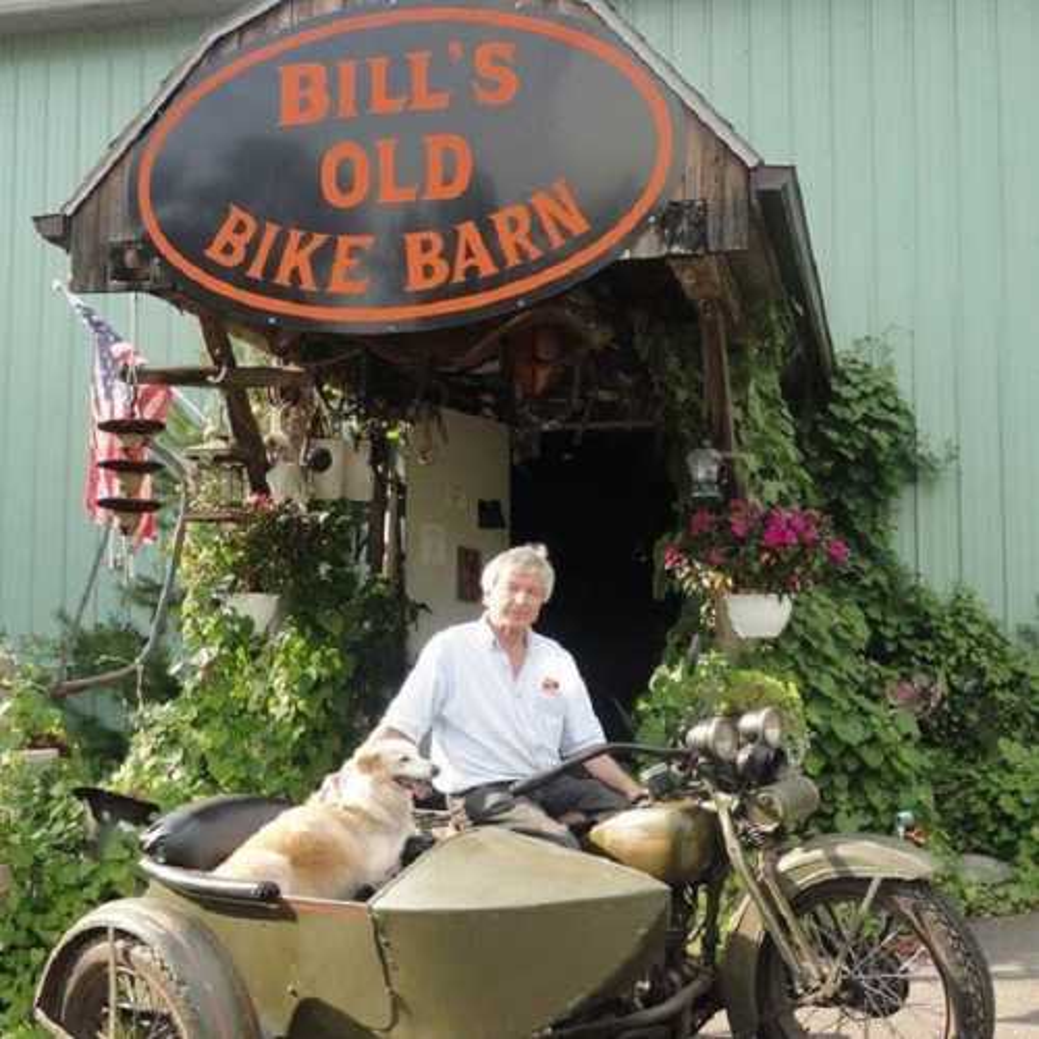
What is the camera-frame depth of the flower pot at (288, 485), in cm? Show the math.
Edge pixels: (281, 459), (281, 502)
Actual span across the view ≈ 21.4 cm
Span in the image = 502 − 459 = 43 px
Focal length ≈ 1450 px
Distance from the camera = focal length × actual span ÷ span in the image = 1450 × 21.4 ÷ 43 = 721.6 cm
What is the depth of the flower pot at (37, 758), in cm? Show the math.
Edge pixels: (20, 756), (60, 755)
Actual span across the view ≈ 15.0 cm
Span in the image = √((60 − 20)² + (756 − 755)²) = 40 px
Distance from the camera = focal length × actual span ÷ span in the image = 1450 × 15.0 ÷ 40 = 543.8 cm
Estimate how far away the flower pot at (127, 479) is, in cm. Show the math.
Edge pixels: (98, 466), (160, 466)
Actual span across the view ≈ 29.5 cm
Span in the image = 160 − 98 = 62 px
Distance from the camera = focal length × actual span ÷ span in the image = 1450 × 29.5 ÷ 62 = 689.9 cm
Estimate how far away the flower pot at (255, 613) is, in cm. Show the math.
Edge pixels: (226, 606), (280, 606)
Actual span across the view ≈ 25.5 cm
Span in the image = 280 − 226 = 54 px
Distance from the camera = focal length × actual span ÷ span in the image = 1450 × 25.5 ÷ 54 = 684.7 cm
